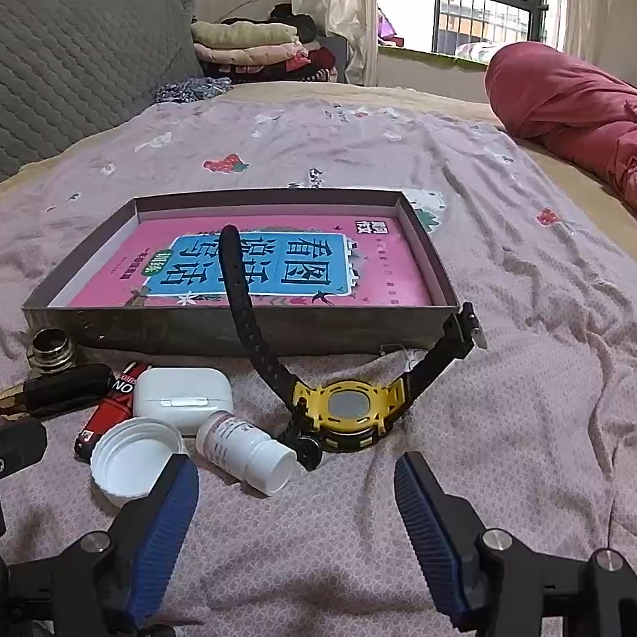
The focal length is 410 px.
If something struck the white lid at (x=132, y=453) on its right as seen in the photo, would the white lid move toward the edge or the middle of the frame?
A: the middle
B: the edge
B
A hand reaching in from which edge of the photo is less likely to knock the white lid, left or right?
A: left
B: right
B
